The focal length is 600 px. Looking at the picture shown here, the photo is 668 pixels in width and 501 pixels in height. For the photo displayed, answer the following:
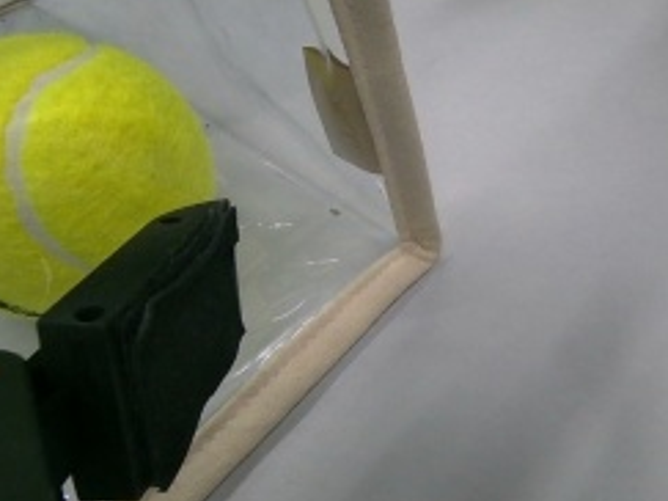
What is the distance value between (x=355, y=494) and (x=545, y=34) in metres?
0.18

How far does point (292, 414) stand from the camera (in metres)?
0.14

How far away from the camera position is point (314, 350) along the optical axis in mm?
150

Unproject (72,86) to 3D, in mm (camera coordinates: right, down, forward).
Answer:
(-53, -34, 130)

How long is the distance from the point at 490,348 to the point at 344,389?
37 mm

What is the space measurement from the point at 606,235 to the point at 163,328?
12.7cm

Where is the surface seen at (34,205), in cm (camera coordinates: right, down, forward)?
(-5.8, -0.9, 12.7)

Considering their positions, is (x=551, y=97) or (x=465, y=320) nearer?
(x=465, y=320)

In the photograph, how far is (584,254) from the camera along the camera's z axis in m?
0.16

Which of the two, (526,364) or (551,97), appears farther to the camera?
(551,97)

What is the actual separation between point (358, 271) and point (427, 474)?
0.06 metres

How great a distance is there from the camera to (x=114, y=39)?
0.26 m

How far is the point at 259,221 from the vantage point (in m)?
0.18

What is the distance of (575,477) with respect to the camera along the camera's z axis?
0.12 m

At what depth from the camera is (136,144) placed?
0.13 m

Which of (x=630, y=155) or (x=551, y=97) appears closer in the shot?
(x=630, y=155)

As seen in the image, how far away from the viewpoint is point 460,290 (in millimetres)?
156

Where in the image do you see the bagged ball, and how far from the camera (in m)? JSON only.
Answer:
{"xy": [34, 166], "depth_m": 0.126}
